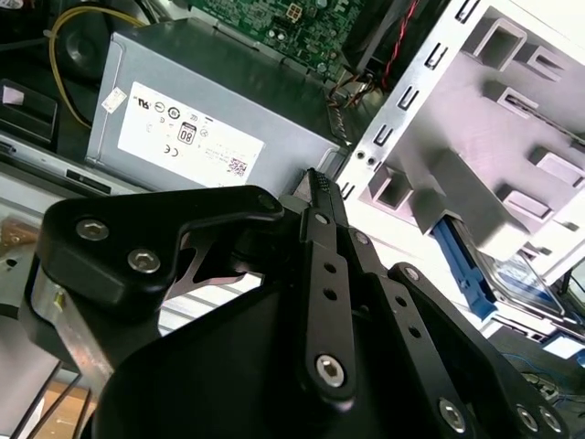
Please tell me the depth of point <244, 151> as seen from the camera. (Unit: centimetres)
around 21.1 centimetres

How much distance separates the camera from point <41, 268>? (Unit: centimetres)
around 7.4 centimetres

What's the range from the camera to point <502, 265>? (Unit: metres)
around 0.318 metres

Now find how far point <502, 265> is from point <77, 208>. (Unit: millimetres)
around 338 millimetres

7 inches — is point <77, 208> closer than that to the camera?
yes

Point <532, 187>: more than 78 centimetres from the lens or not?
no

